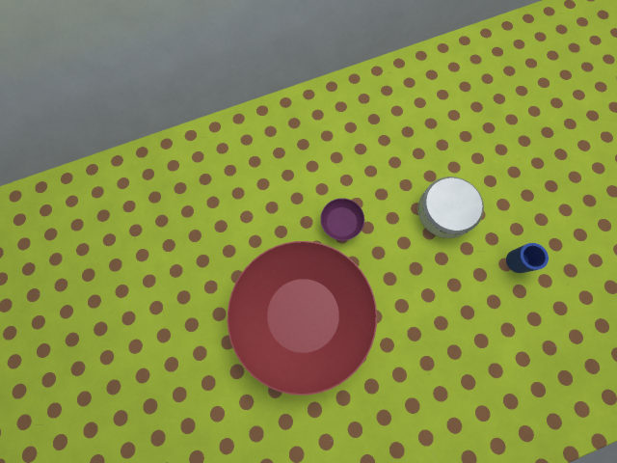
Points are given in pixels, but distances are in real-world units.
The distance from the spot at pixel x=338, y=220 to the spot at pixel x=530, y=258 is 275 mm.
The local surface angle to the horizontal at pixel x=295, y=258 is 45°.
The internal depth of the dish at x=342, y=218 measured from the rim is 15 mm.
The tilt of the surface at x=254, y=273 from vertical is 41°.
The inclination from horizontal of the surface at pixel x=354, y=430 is 0°.
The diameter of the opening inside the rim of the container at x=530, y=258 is 29 mm.
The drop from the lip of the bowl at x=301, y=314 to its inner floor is 44 mm.
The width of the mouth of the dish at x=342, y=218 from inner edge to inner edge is 61 mm.
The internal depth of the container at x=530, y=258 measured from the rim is 38 mm.
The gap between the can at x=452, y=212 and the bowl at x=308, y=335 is 125 mm.
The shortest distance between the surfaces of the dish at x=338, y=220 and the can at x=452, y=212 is 81 mm.
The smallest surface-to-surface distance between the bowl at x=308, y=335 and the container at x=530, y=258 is 205 mm.
